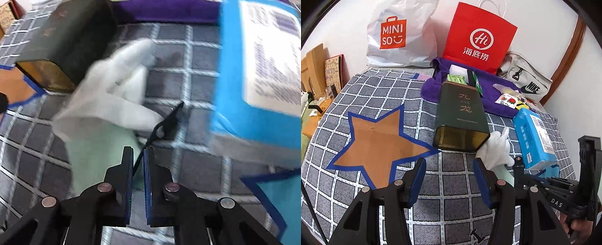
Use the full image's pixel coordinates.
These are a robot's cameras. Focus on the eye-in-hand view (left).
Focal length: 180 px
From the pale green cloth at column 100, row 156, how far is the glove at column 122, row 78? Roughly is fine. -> Roughly 69 millimetres
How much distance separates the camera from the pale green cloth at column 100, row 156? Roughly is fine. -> Roughly 142 millimetres
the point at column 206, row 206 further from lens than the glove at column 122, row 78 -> No
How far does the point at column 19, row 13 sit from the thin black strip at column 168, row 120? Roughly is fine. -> Roughly 863 millimetres
